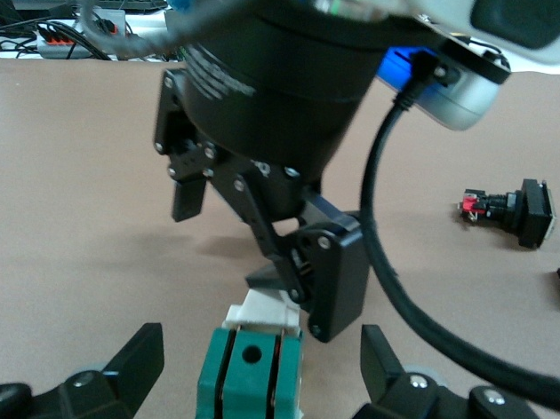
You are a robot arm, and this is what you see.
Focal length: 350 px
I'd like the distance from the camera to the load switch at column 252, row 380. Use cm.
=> roughly 14.1 cm
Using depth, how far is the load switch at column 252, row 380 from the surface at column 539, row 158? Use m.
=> roughly 0.390 m
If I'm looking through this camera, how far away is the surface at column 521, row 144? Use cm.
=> roughly 39.1 cm
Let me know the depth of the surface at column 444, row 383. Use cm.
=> roughly 18.2 cm
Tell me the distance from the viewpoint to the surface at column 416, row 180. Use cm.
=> roughly 33.4 cm
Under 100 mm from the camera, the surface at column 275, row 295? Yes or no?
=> no
